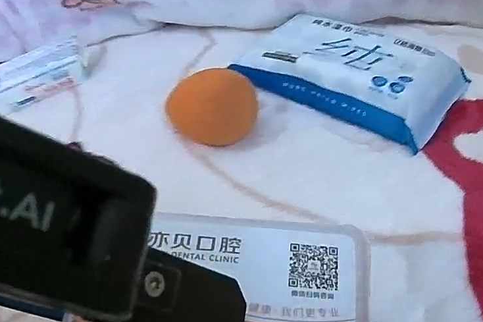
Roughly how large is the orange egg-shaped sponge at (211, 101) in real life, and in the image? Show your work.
Real size ≈ 3.9 cm
Endpoints: (211, 68), (211, 145)
Size in pixels = 145 − 68 = 77 px
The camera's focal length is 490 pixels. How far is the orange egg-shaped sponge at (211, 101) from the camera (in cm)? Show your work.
Distance = focal length × real size ÷ size in pixels = 490 × 3.9 ÷ 77 = 24.8 cm
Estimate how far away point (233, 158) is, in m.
0.242
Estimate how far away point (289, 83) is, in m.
0.259
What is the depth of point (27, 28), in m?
0.340
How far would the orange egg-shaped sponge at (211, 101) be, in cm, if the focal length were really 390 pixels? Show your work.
Distance = focal length × real size ÷ size in pixels = 390 × 3.9 ÷ 77 = 19.8 cm
